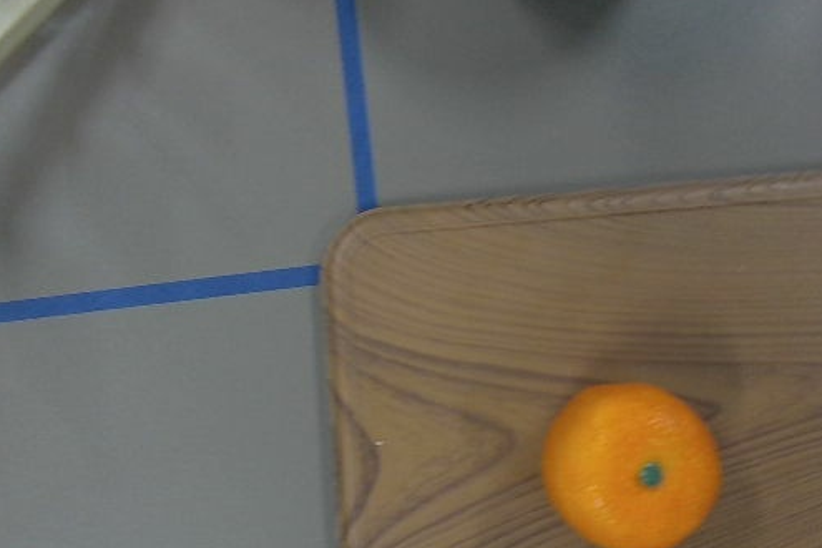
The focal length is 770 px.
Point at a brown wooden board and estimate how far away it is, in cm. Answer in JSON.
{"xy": [756, 298], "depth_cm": 36.3}
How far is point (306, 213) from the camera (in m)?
0.38
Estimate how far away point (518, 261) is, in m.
0.37
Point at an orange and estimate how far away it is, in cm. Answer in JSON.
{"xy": [631, 464], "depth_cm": 31.2}
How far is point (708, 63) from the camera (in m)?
0.38
